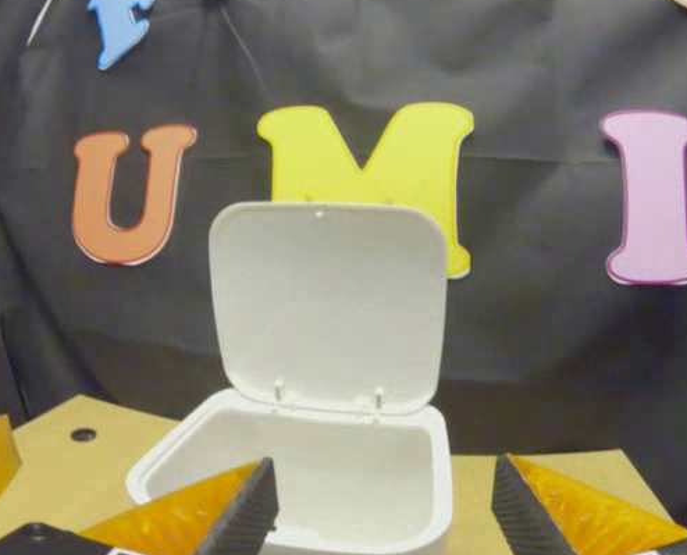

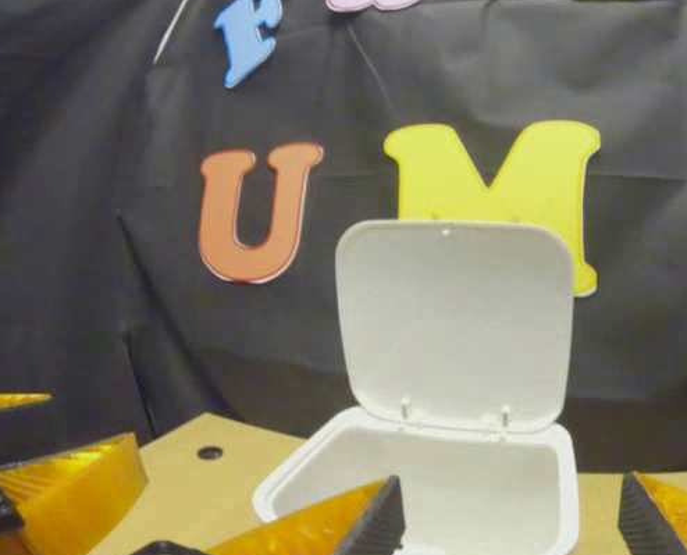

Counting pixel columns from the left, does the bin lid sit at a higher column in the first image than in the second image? No.
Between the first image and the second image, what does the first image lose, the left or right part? Left.
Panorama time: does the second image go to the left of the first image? Yes.
